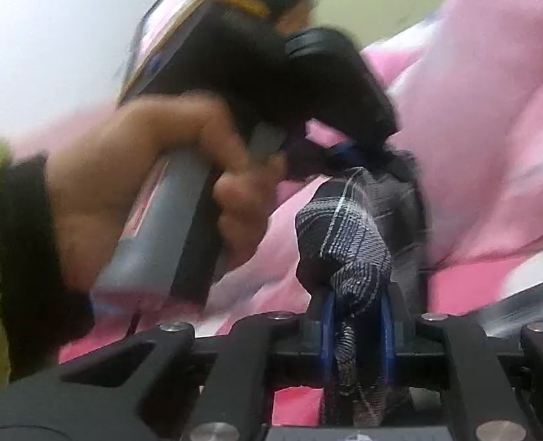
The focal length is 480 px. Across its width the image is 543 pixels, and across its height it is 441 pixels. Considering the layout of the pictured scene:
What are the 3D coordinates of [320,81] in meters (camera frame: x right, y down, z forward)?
(0.023, -0.066, 0.226)

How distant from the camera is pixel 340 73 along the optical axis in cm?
22.3

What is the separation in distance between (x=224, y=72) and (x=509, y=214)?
363 millimetres

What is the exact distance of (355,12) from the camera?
7.045 feet

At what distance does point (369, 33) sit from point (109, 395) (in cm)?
232.1

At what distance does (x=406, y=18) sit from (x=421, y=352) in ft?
7.476

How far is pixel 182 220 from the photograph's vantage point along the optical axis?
7.34 inches

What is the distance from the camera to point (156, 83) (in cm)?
22.3

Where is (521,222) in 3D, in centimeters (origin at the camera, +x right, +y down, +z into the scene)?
(24.9, 0.5, 44.5)

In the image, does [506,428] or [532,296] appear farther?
[532,296]

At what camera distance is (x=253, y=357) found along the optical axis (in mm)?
83

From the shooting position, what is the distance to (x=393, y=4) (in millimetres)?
2069

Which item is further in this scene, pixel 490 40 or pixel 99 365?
pixel 490 40

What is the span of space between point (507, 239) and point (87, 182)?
417mm

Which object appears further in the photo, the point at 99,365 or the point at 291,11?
the point at 291,11

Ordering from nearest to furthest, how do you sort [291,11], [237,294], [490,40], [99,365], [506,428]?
[506,428], [99,365], [490,40], [237,294], [291,11]

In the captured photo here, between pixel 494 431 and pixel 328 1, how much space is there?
7.869 ft

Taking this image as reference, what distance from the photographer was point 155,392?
7.3 centimetres

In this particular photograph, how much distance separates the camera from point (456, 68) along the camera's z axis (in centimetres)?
49.1

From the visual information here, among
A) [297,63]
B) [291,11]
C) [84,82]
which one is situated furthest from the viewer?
[84,82]

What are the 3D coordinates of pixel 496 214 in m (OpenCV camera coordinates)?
(0.236, -0.003, 0.478)

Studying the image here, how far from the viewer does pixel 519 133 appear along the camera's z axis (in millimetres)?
467

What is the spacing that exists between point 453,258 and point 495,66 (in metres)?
0.221
